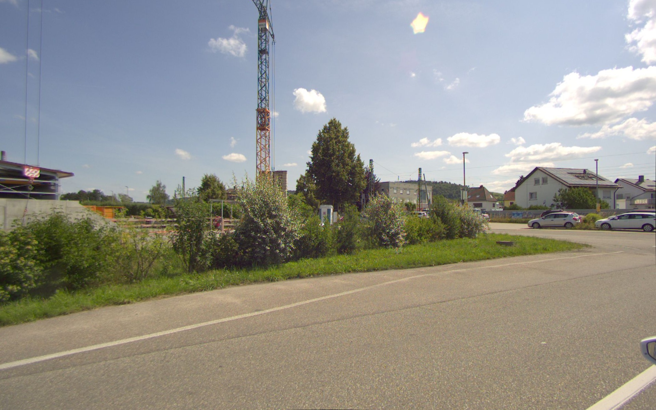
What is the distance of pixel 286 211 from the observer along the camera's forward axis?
10384mm

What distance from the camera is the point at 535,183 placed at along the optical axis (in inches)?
2609

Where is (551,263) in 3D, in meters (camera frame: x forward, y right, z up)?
(10.67, 7.01, -1.71)

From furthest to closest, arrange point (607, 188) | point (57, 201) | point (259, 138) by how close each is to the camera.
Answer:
point (607, 188)
point (259, 138)
point (57, 201)

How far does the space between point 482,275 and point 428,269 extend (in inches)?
58.0

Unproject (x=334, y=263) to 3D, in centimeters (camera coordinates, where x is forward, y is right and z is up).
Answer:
(1069, 13, -171)

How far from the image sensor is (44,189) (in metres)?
24.4

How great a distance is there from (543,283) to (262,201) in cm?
778

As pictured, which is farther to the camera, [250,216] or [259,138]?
[259,138]

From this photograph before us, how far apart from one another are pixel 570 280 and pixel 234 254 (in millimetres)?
8864

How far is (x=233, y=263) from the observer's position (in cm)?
1004

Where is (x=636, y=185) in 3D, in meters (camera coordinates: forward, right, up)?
(68.78, 62.58, 4.32)

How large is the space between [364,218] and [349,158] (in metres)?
23.9

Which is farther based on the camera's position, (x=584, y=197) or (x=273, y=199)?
(x=584, y=197)

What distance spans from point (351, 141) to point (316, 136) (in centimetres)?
404

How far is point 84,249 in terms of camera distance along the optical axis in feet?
23.1

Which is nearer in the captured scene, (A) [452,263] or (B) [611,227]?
(A) [452,263]

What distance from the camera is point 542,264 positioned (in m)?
10.5

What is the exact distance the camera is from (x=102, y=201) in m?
44.9

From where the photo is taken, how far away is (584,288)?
705cm

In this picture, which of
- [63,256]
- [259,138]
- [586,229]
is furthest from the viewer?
[259,138]

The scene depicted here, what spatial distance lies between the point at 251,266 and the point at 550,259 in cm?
996

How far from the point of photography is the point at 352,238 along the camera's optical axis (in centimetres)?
1399
